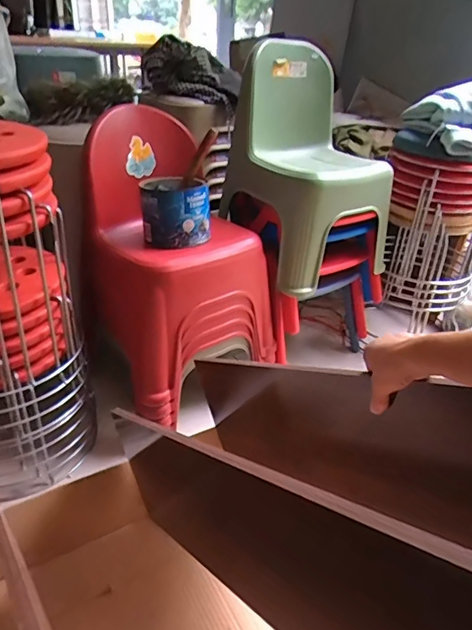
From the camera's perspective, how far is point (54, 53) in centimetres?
150.3

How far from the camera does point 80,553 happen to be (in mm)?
875

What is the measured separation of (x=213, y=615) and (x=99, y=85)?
1.25 metres

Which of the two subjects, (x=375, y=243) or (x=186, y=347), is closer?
(x=186, y=347)

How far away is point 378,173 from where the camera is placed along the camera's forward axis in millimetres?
1192

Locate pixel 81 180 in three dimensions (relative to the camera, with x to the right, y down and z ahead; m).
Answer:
(-0.365, -0.318, 1.120)

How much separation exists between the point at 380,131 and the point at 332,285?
620 millimetres

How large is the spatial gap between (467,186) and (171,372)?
3.005 ft

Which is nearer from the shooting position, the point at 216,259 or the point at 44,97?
the point at 216,259

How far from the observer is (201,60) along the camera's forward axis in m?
1.38

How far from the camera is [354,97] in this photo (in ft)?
6.35

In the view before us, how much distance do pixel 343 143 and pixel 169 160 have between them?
25.32 inches

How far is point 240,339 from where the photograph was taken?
1188 millimetres

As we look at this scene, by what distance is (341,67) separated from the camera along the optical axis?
184.8 centimetres

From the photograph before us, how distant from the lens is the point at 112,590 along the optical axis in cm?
85.3

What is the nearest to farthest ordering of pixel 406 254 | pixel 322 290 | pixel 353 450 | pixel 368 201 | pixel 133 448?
1. pixel 133 448
2. pixel 353 450
3. pixel 368 201
4. pixel 322 290
5. pixel 406 254

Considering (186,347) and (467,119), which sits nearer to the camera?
(186,347)

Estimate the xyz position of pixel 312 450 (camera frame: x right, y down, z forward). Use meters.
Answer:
(0.175, 0.310, 1.084)

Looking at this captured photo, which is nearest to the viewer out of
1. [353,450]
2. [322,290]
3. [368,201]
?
[353,450]

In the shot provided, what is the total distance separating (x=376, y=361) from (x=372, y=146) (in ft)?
3.83

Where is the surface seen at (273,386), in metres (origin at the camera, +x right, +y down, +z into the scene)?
(0.084, 0.161, 1.066)

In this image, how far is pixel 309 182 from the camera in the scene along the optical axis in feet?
3.46

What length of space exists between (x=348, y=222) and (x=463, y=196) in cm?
35.2
